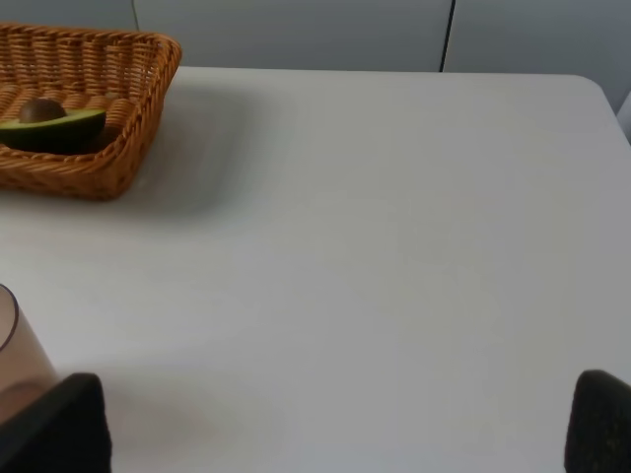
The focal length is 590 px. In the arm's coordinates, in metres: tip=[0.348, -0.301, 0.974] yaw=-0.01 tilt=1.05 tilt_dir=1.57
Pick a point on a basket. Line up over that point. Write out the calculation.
Basket: pixel (118, 148)
Going straight down, the gripper lands: below the picture
Gap right in the picture ≈ -0.160 m
Gap up in the picture ≈ 0.298 m
Picture right, in the arm's axes = (cos(yaw), sin(yaw)) = (cos(-0.01), sin(-0.01)) = (1.000, -0.010)
Picture up, in the arm's axes = (-sin(yaw), cos(yaw)) = (0.010, 1.000)
Move = gap right * picture right + gap up * picture up = -0.160 * (1.000, -0.010) + 0.298 * (0.010, 1.000) = (-0.157, 0.300) m
New position = tip + move = (0.348, -0.301) + (-0.157, 0.300) = (0.191, -0.001) m
Distance to move = sqrt((-0.157)^2 + 0.300^2) = 0.339 m
Lined up before the move (within 0.02 m)? 0.339 >= 0.02, so no
